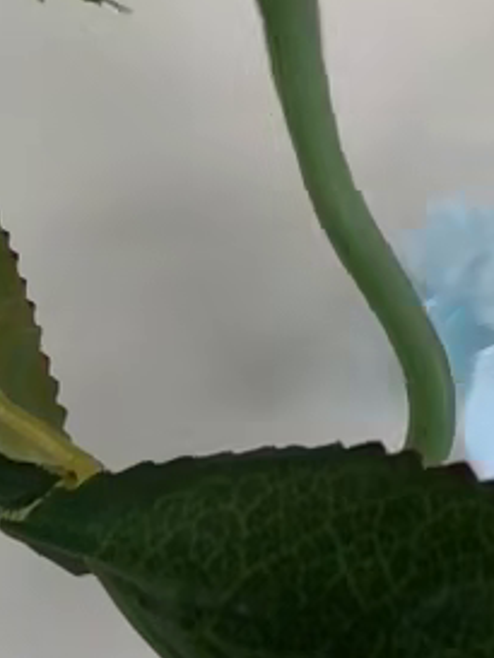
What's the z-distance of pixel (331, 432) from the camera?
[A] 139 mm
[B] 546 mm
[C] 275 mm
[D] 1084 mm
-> C
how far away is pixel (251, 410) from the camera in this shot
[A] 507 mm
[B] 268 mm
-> B
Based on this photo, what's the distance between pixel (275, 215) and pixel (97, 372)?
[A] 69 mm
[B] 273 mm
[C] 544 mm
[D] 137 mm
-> A
